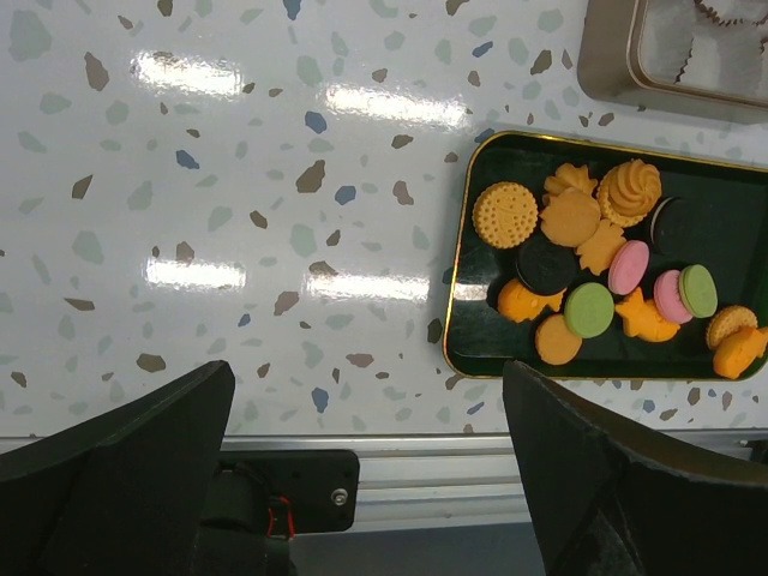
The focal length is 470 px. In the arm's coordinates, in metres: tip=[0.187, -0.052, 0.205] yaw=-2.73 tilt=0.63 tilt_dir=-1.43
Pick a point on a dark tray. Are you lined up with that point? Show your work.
Dark tray: pixel (729, 231)
Spot straight below the gripper: (324, 262)
Offset right in the image ≈ 0.346 m
Offset up in the image ≈ 0.019 m
Image right, in the arm's axes = (cos(yaw), sin(yaw)) = (cos(-2.73), sin(-2.73)) = (-0.916, -0.400)
Image up, in the arm's axes = (-sin(yaw), cos(yaw)) = (0.400, -0.916)
Move = offset right · image right + offset up · image up = 0.346 · (-0.916, -0.400) + 0.019 · (0.400, -0.916) = (-0.309, -0.156) m
Goal = tip + move = (0.187, -0.052) + (-0.309, -0.156) = (-0.122, -0.208) m
Distance to move = √((-0.309)² + (-0.156)²) = 0.346 m
Lined up (within 0.02 m)? 0.346 ≥ 0.02, so no
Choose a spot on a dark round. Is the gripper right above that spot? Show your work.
Dark round: pixel (547, 267)
Spot straight below the gripper: (324, 262)
Offset right in the image ≈ 0.160 m
Offset up in the image ≈ -0.002 m
Image right, in the arm's axes = (cos(yaw), sin(yaw)) = (cos(-2.73), sin(-2.73)) = (-0.916, -0.400)
Image up, in the arm's axes = (-sin(yaw), cos(yaw)) = (0.400, -0.916)
Move = offset right · image right + offset up · image up = 0.160 · (-0.916, -0.400) + (-0.002) · (0.400, -0.916) = (-0.147, -0.062) m
Goal = tip + move = (0.187, -0.052) + (-0.147, -0.062) = (0.040, -0.114) m
Distance to move = √((-0.147)² + (-0.062)²) = 0.160 m
Lined up (within 0.02 m)? 0.160 ≥ 0.02, so no
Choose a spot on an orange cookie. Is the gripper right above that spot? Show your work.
Orange cookie: pixel (571, 215)
Spot straight below the gripper: (324, 262)
Offset right in the image ≈ 0.173 m
Offset up in the image ≈ 0.035 m
Image right, in the arm's axes = (cos(yaw), sin(yaw)) = (cos(-2.73), sin(-2.73)) = (-0.916, -0.400)
Image up, in the arm's axes = (-sin(yaw), cos(yaw)) = (0.400, -0.916)
Move = offset right · image right + offset up · image up = 0.173 · (-0.916, -0.400) + 0.035 · (0.400, -0.916) = (-0.144, -0.101) m
Goal = tip + move = (0.187, -0.052) + (-0.144, -0.101) = (0.043, -0.153) m
Distance to move = √((-0.144)² + (-0.101)²) = 0.176 m
Lined up (within 0.02 m)? 0.176 ≥ 0.02, so no
